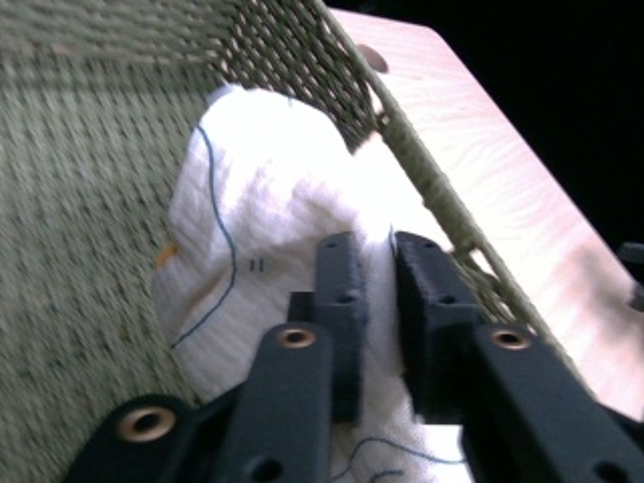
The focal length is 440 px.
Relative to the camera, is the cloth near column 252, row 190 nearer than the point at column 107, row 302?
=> yes
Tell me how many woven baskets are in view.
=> One
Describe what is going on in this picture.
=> A black two-fingered gripper is closed around a white cloth with thin blue lines, inside a green woven basket. The basket rests on a pale wood-grain surface, and the area beyond it at the upper right is black.
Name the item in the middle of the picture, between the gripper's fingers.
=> A white cloth with blue lines
